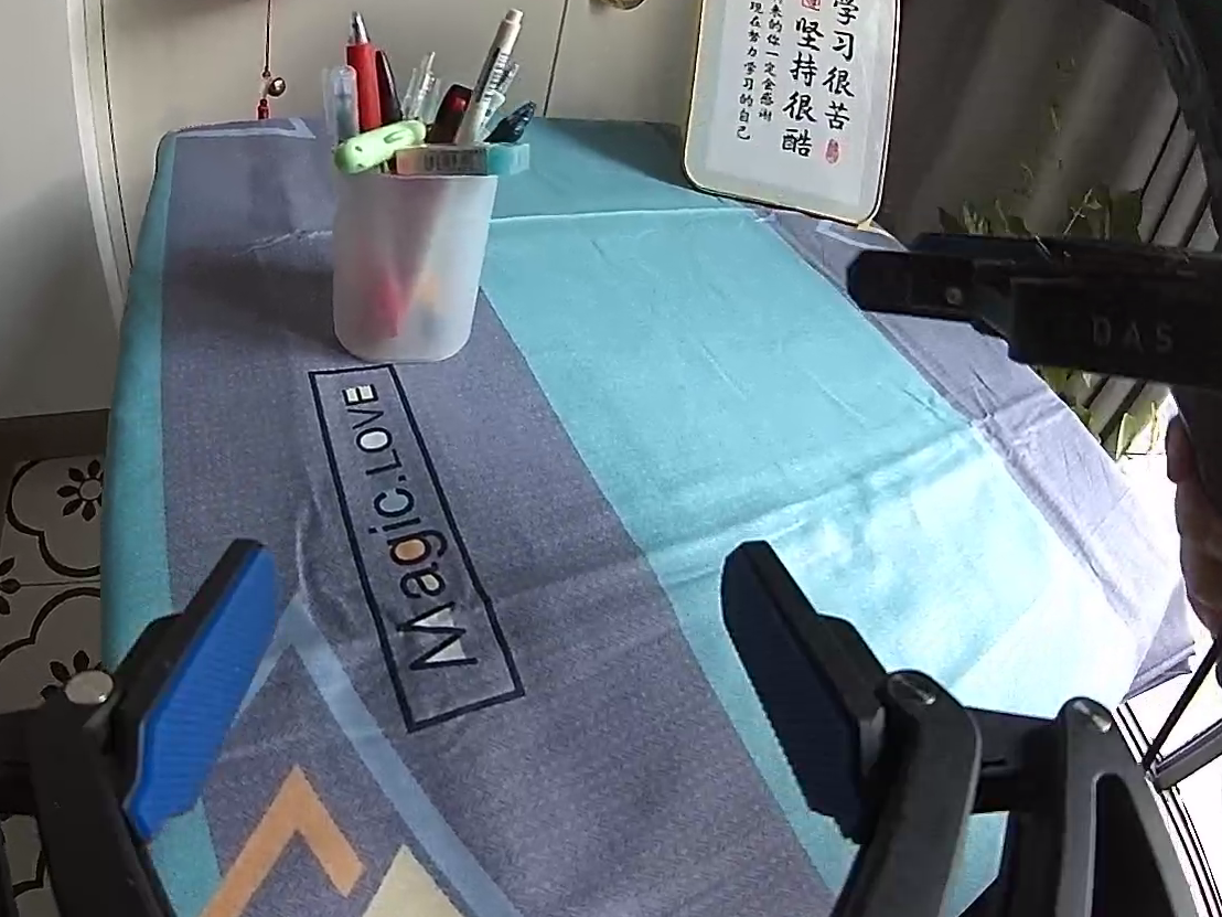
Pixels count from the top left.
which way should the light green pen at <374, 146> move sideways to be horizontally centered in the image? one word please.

Right.

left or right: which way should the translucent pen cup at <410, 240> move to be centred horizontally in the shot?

Right.

